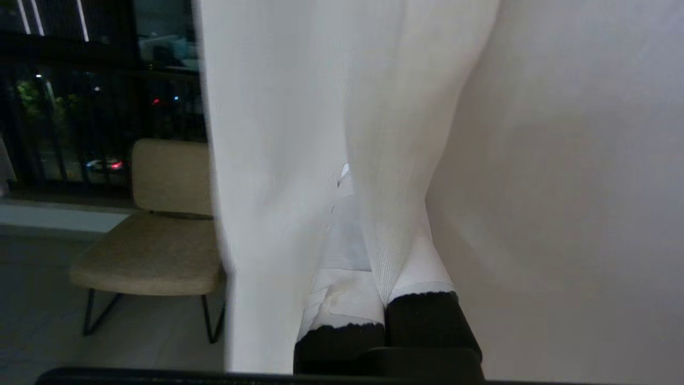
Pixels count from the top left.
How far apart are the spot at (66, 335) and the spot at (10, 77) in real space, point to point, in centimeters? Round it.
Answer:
135cm.
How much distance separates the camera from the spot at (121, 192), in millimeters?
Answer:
2100mm.
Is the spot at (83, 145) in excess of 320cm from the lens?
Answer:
No.
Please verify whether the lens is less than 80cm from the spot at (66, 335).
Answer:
No.
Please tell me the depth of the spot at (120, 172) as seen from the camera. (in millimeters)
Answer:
2044mm.
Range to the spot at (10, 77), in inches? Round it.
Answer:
69in.
